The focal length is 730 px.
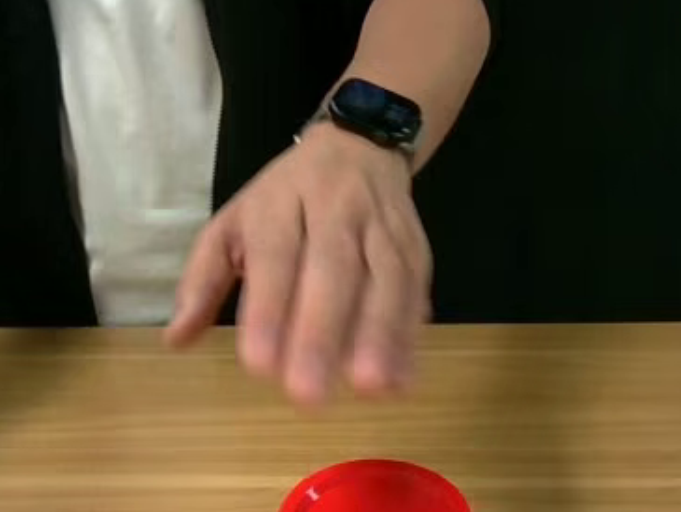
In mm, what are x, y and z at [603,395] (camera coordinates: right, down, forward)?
(187, 99, 507)

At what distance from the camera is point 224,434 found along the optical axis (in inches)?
18.93

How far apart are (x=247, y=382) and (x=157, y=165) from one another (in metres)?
0.211

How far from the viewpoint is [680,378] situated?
0.526 meters

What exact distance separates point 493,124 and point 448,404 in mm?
358

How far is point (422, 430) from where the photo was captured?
1.558 ft

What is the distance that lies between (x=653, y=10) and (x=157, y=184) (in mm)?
508

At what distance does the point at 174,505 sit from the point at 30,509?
0.279 ft

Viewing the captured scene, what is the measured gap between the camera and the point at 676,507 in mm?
390

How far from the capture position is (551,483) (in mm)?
415

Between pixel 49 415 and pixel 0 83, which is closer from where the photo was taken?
pixel 49 415

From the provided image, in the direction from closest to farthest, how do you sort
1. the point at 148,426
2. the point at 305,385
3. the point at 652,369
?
the point at 305,385
the point at 148,426
the point at 652,369

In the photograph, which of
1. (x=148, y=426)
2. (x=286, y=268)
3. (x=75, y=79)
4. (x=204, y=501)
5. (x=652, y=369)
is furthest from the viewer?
(x=75, y=79)

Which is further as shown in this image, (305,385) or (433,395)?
(433,395)

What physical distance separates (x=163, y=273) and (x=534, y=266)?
0.402 metres

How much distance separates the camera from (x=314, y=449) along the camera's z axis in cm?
46.1

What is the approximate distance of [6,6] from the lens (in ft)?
1.933

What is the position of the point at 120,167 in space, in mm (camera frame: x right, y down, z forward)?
(-190, -76, 631)

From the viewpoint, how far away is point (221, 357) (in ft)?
1.944

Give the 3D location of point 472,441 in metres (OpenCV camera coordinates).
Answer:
(0.085, 0.120, 0.460)

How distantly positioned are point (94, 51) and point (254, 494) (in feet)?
1.258

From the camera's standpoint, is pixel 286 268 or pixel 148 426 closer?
pixel 286 268

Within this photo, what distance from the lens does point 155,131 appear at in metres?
0.622
